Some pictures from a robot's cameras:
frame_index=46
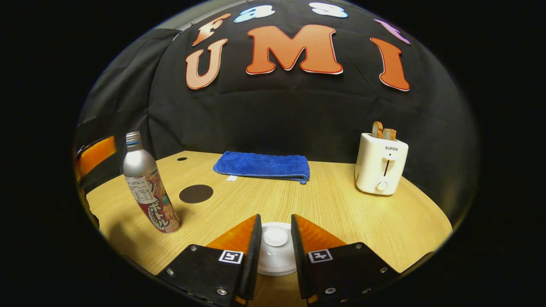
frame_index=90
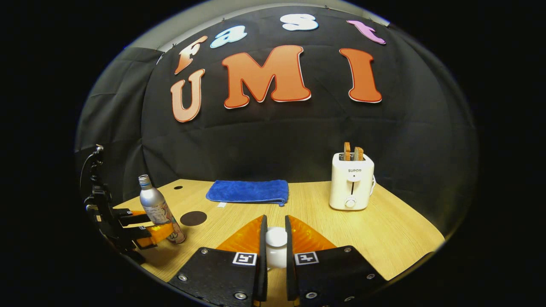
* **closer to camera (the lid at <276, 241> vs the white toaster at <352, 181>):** the lid
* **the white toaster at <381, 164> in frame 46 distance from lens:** 26 cm
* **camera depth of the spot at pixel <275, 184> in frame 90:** 58 cm
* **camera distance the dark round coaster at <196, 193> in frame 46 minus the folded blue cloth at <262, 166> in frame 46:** -17 cm
